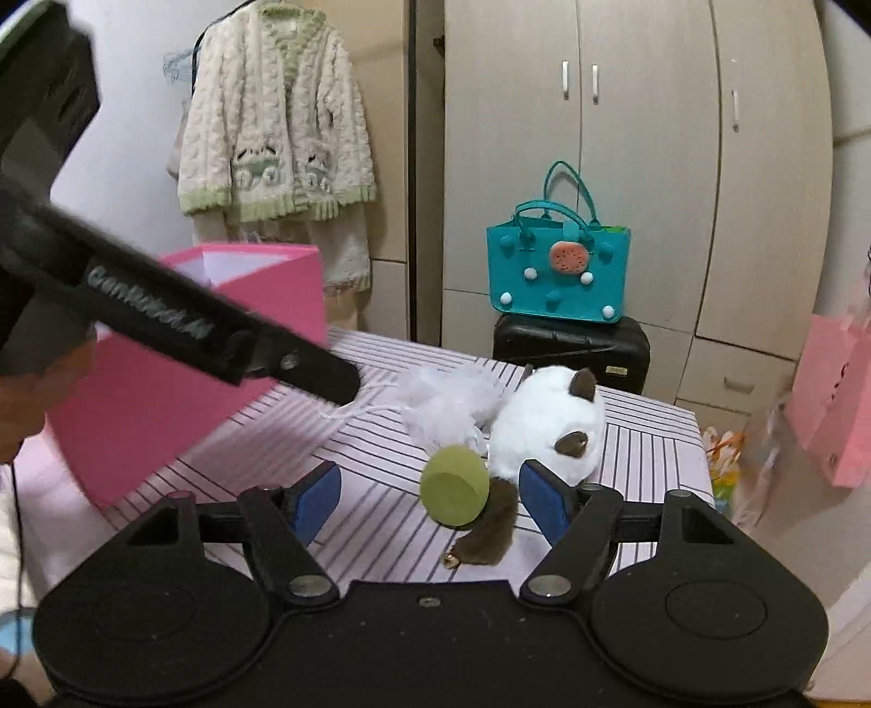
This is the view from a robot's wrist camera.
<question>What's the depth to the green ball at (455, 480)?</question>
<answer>8.6 in</answer>
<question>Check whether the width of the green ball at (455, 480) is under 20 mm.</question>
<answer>no</answer>
